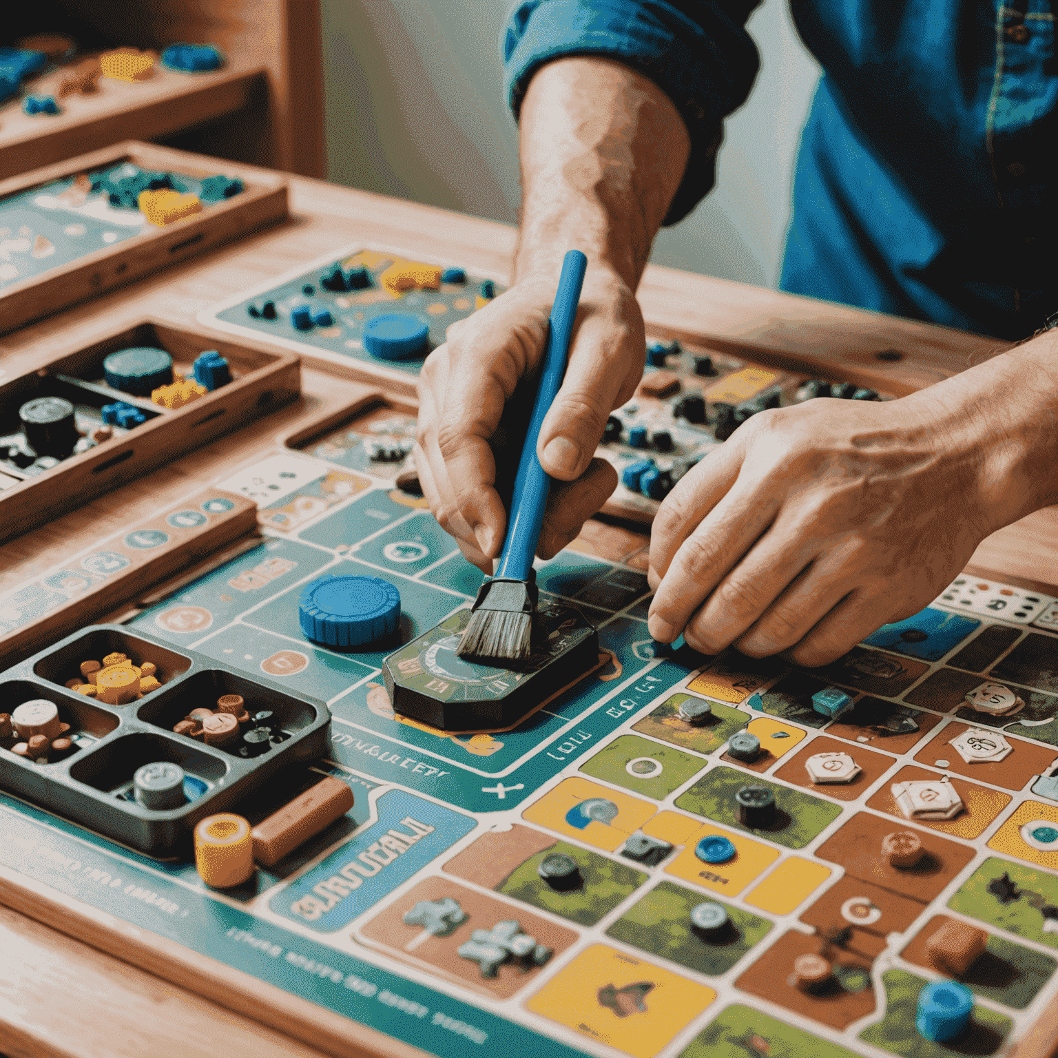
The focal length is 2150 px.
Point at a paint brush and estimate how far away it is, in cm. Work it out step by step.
Pixel: (529, 503)
Opposite edges: (494, 662), (576, 250)
Apparent size = sqrt((576 - 494)^2 + (662 - 250)^2) = 420 px
Physical size ≈ 15.5 cm
Distance from the camera = focal length * physical size / apparent size = 2150 * 15.5 / 420 = 79.3 cm
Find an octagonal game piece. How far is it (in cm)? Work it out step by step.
Pixel: (485, 685)
Opposite edges: (390, 695), (598, 649)
Apparent size = sqrt((598 - 390)^2 + (695 - 649)^2) = 213 px
Physical size ≈ 7.5 cm
Distance from the camera = focal length * physical size / apparent size = 2150 * 7.5 / 213 = 75.7 cm
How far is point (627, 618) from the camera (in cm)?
81.3
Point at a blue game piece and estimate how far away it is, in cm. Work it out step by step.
Pixel: (349, 611)
Opposite edges: (298, 613), (399, 608)
Apparent size = sqrt((399 - 298)^2 + (613 - 608)^2) = 101 px
Physical size ≈ 3.7 cm
Distance from the camera = focal length * physical size / apparent size = 2150 * 3.7 / 101 = 78.8 cm
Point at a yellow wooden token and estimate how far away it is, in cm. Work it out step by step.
Pixel: (223, 850)
Opposite edges: (221, 813), (226, 888)
Apparent size = sqrt((226 - 221)^2 + (888 - 813)^2) = 75 px
Physical size ≈ 2.3 cm
Distance from the camera = focal length * physical size / apparent size = 2150 * 2.3 / 75 = 65.9 cm
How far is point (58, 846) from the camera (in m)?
0.687
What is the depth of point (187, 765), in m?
0.712
